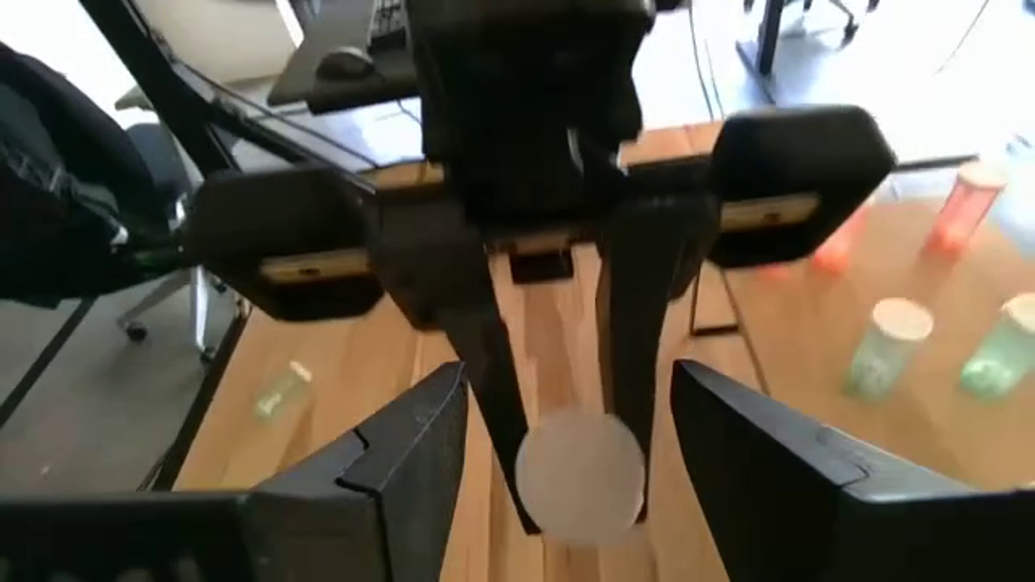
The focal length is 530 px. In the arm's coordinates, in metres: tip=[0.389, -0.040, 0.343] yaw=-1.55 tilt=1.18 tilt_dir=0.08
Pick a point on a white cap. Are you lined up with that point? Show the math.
White cap: pixel (899, 316)
Spot straight below the gripper: below the image
Offset right in the image ≈ 0.166 m
Offset up in the image ≈ 0.122 m
Image right, in the arm's axes = (cos(yaw), sin(yaw)) = (cos(-1.55), sin(-1.55)) = (0.021, -1.000)
Image up, in the arm's axes = (-sin(yaw), cos(yaw)) = (1.000, 0.021)
Move = offset right × image right + offset up × image up = 0.166 × (0.021, -1.000) + 0.122 × (1.000, 0.021) = (0.125, -0.163) m
Goal = tip + move = (0.389, -0.040) + (0.125, -0.163) = (0.514, -0.203) m
Distance to move = √(0.125² + (-0.163)²) = 0.205 m
Lined up (within 0.02 m)? 0.205 ≥ 0.02, so no
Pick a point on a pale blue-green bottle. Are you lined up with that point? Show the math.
Pale blue-green bottle: pixel (996, 366)
Spot straight below the gripper: below the image
Offset right in the image ≈ 0.222 m
Offset up in the image ≈ 0.111 m
Image right, in the arm's axes = (cos(yaw), sin(yaw)) = (cos(-1.55), sin(-1.55)) = (0.021, -1.000)
Image up, in the arm's axes = (-sin(yaw), cos(yaw)) = (1.000, 0.021)
Move = offset right × image right + offset up × image up = 0.222 × (0.021, -1.000) + 0.111 × (1.000, 0.021) = (0.116, -0.220) m
Goal = tip + move = (0.389, -0.040) + (0.116, -0.220) = (0.505, -0.260) m
Distance to move = √(0.116² + (-0.220)²) = 0.249 m
Lined up (within 0.02 m)? 0.249 ≥ 0.02, so no
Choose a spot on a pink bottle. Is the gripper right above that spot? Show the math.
Pink bottle: pixel (979, 186)
Spot straight below the gripper: below the image
Offset right in the image ≈ 0.260 m
Offset up in the image ≈ 0.220 m
Image right, in the arm's axes = (cos(yaw), sin(yaw)) = (cos(-1.55), sin(-1.55)) = (0.021, -1.000)
Image up, in the arm's axes = (-sin(yaw), cos(yaw)) = (1.000, 0.021)
Move = offset right × image right + offset up × image up = 0.260 × (0.021, -1.000) + 0.220 × (1.000, 0.021) = (0.225, -0.255) m
Goal = tip + move = (0.389, -0.040) + (0.225, -0.255) = (0.614, -0.295) m
Distance to move = √(0.225² + (-0.255)²) = 0.340 m
Lined up (within 0.02 m)? 0.340 ≥ 0.02, so no
